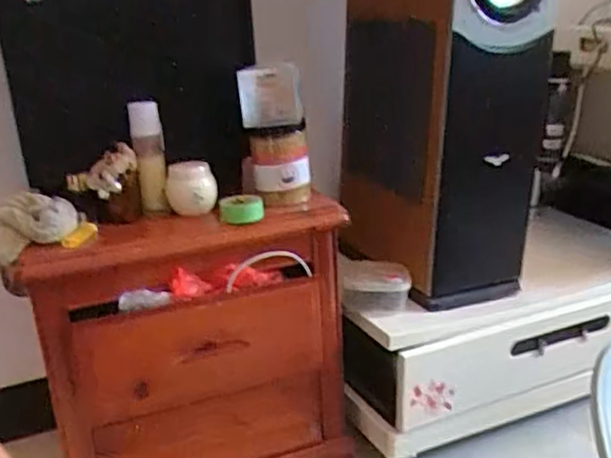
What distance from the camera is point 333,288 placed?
3.275 ft

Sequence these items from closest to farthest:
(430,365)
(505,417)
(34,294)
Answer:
1. (34,294)
2. (430,365)
3. (505,417)

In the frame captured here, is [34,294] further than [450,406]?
No

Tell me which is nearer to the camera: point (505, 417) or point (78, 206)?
point (78, 206)

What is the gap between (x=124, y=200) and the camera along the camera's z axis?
91.4cm

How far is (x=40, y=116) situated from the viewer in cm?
98.8

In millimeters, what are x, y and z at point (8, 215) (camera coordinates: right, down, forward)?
(-403, -19, 861)

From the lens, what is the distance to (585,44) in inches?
50.35

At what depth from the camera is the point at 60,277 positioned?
814 mm

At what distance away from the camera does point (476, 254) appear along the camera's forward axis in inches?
66.40

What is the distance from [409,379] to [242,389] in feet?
0.850

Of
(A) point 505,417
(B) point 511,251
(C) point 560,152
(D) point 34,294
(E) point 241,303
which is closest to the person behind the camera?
(D) point 34,294

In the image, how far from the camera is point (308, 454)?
1.028 meters

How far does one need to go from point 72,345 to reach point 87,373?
45 millimetres

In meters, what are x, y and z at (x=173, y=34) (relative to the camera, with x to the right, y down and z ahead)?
(-0.203, -0.300, 0.988)

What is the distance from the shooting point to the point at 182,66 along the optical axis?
41.00 inches

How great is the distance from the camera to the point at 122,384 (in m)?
0.865

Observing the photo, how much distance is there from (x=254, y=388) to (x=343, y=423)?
0.258 metres

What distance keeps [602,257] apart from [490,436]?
40.9 centimetres

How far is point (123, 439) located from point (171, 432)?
6.9 centimetres

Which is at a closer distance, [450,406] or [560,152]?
[450,406]

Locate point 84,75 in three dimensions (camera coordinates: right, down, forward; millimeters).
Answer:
(-324, -225, 933)

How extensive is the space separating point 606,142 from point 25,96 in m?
1.079
